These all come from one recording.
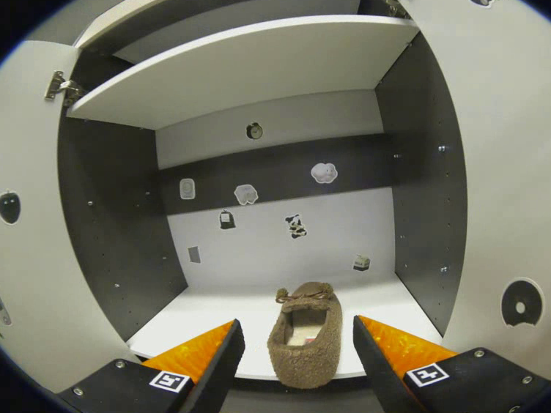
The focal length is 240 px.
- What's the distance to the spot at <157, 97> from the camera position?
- 30.9 cm.
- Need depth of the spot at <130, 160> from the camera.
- 40.2 cm.
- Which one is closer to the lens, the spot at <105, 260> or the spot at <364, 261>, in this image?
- The spot at <105, 260>.
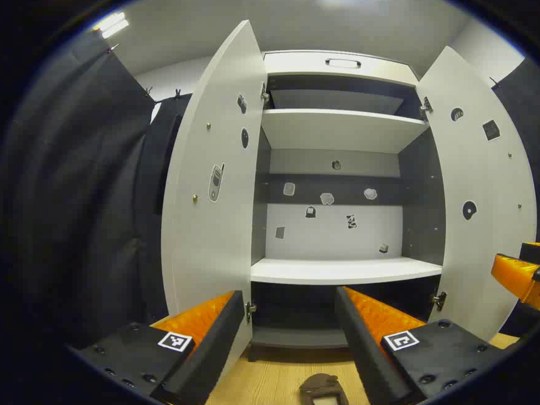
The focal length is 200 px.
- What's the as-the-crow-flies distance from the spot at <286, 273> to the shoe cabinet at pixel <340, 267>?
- 17.4 cm.
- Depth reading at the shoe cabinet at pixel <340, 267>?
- 49.9 cm.
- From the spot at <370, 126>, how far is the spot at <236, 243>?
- 51.1 cm.
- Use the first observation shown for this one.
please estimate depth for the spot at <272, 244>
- 49.3 cm.
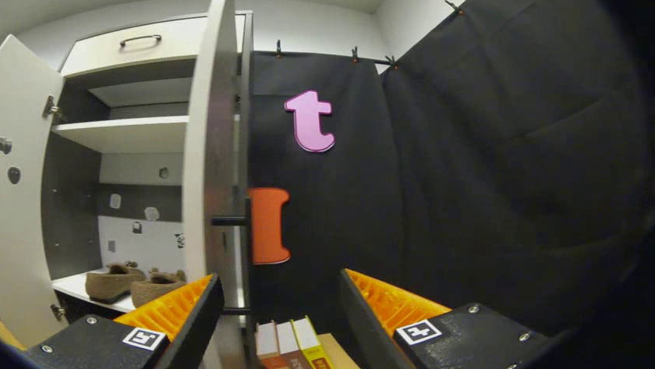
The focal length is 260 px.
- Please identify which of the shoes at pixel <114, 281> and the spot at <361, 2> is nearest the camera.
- The shoes at pixel <114, 281>.
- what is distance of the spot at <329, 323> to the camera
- 85.3 cm.
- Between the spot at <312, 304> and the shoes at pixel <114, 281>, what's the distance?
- 69.8 cm.
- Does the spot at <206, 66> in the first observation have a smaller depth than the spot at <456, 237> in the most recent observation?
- Yes.
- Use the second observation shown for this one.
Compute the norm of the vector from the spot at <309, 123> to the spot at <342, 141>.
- 16.7 cm.
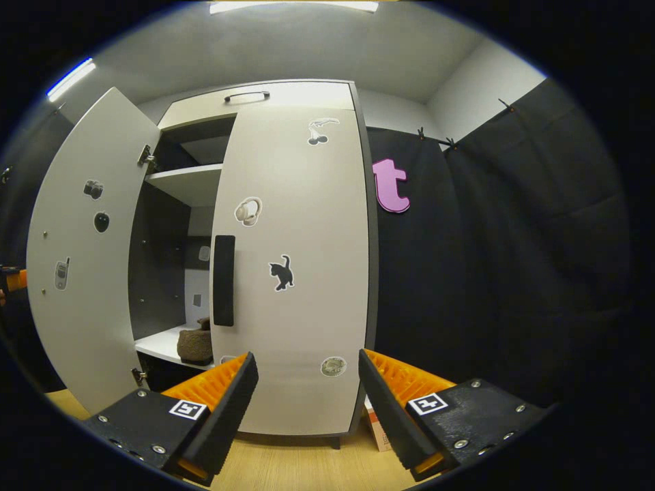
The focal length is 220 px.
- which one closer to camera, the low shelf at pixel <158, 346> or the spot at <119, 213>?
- The spot at <119, 213>.
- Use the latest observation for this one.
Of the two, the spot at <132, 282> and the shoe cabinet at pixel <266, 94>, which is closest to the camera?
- The spot at <132, 282>.
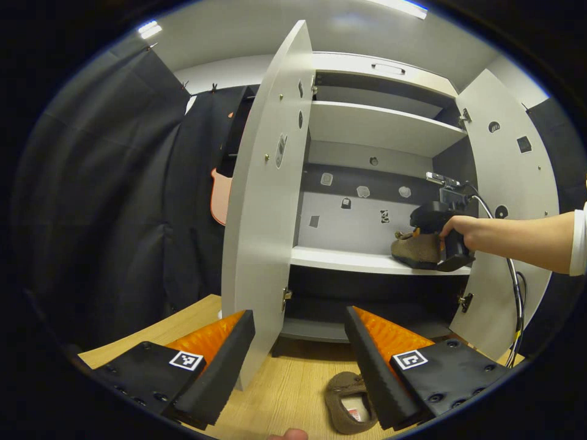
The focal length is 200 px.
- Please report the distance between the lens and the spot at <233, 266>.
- 15.6 cm.
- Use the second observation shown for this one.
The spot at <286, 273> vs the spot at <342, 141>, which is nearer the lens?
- The spot at <286, 273>.
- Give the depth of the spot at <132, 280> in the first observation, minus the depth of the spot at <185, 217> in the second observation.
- 17.4 cm.
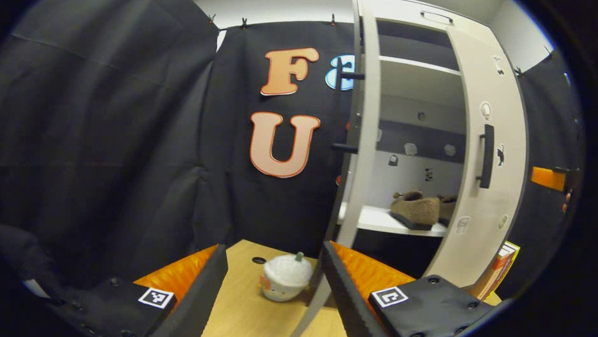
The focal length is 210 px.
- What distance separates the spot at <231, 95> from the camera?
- 93.5 cm.
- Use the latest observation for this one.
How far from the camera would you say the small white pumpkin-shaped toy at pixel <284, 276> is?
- 51.1 cm.
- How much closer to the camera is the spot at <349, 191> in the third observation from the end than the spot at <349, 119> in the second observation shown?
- 11.8 cm.
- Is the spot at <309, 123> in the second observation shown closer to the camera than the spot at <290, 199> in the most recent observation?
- Yes.
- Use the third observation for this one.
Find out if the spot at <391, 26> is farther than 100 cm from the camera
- Yes.
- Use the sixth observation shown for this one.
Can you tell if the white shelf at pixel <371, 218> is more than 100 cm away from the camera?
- No.
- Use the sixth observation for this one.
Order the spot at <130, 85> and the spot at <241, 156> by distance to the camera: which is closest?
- The spot at <130, 85>.
